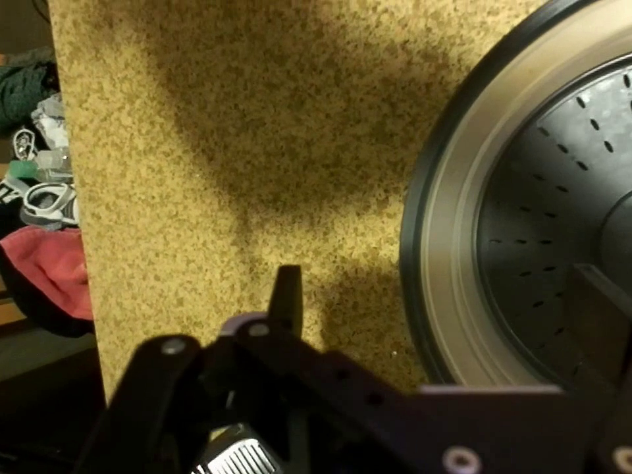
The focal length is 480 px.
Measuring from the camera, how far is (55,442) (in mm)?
760

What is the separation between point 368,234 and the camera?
355 mm

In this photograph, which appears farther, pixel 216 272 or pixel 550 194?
pixel 216 272

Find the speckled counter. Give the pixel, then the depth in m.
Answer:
(184,231), 0.444 m

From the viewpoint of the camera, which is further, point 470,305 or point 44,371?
point 44,371

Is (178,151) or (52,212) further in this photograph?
(52,212)

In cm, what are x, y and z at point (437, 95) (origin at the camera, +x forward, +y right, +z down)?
(31.8, 8.1, -9.4)

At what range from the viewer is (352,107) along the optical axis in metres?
0.349

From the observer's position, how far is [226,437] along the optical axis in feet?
1.239

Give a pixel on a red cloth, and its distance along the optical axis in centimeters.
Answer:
(52, 266), 72.5 centimeters

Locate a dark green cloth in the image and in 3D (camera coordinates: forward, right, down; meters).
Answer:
[13,99], at (0.755, -0.452, -0.206)

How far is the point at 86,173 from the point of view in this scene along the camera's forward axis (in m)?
0.500

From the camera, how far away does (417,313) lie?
25.3 centimetres

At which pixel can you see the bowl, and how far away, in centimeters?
(442, 216), 25.0 centimeters

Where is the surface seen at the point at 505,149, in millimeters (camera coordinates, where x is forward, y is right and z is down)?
(275, 111, -51)

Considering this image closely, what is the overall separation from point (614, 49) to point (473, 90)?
0.076 m

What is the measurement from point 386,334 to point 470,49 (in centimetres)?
20.6

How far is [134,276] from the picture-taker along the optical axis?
0.482 m

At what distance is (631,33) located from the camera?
235 millimetres

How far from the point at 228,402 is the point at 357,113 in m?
0.270

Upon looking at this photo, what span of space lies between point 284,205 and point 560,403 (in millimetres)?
311
